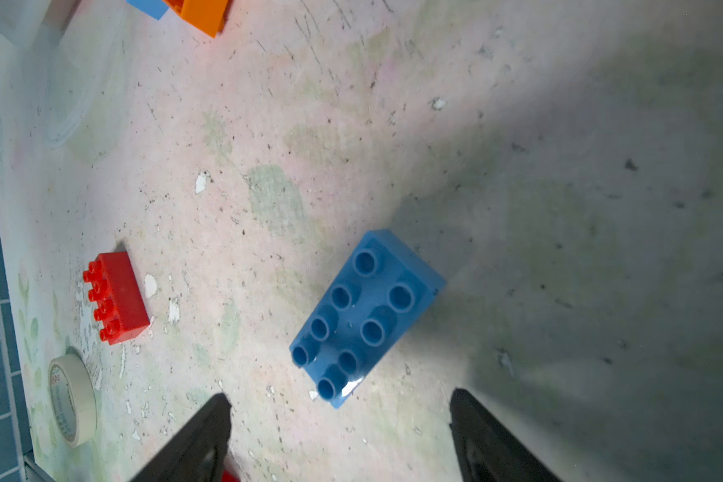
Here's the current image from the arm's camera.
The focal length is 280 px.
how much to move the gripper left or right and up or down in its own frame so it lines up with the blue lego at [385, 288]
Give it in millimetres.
Move the gripper 17 millimetres to the right and 32 millimetres up.

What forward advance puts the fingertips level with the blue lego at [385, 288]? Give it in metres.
Roughly 0.017 metres.

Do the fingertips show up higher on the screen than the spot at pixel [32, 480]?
Yes.

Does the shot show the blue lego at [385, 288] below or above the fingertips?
The blue lego at [385, 288] appears above the fingertips in the shot.

